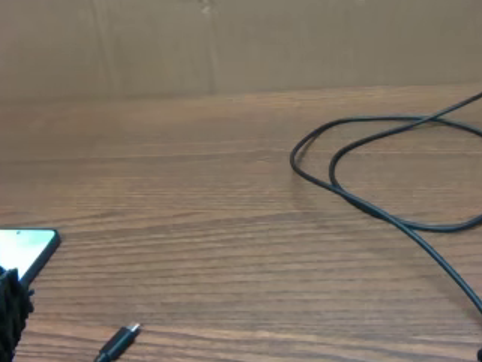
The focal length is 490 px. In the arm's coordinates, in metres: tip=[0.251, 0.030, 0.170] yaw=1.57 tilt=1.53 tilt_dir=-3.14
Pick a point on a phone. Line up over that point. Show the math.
Phone: pixel (17, 248)
Going straight down, the gripper lands: below the image
Gap right in the image ≈ -0.220 m
Gap up in the image ≈ 0.228 m
Image right, in the arm's axes = (cos(yaw), sin(yaw)) = (cos(1.57), sin(1.57)) = (0.001, 1.000)
Image up, in the arm's axes = (-sin(yaw), cos(yaw)) = (-1.000, 0.001)
Move = gap right × image right + gap up × image up = -0.220 × (0.001, 1.000) + 0.228 × (-1.000, 0.001) = (-0.228, -0.220) m
Target = tip + move = (0.251, 0.030) + (-0.228, -0.220) = (0.023, -0.190) m
Distance to move = √((-0.228)² + (-0.220)²) = 0.317 m
Lined up already (within 0.02 m)? 0.317 ≥ 0.02, so no
